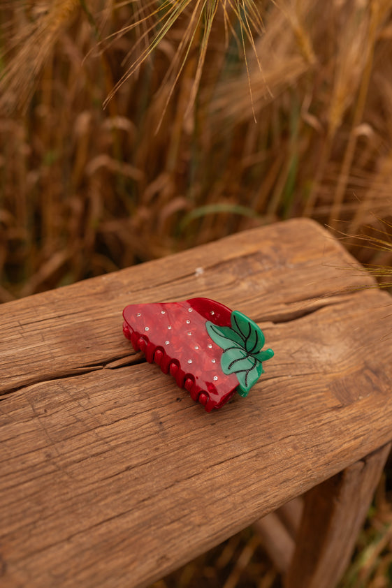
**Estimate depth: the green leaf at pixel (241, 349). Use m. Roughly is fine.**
0.40 m

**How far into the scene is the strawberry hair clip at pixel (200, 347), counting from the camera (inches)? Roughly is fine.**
15 in

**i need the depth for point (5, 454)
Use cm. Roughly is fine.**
36 cm

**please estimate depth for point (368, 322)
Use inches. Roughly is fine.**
18 in

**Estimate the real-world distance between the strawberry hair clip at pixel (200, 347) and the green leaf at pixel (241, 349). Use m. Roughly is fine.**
0.02 m

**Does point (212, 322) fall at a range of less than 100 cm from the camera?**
yes

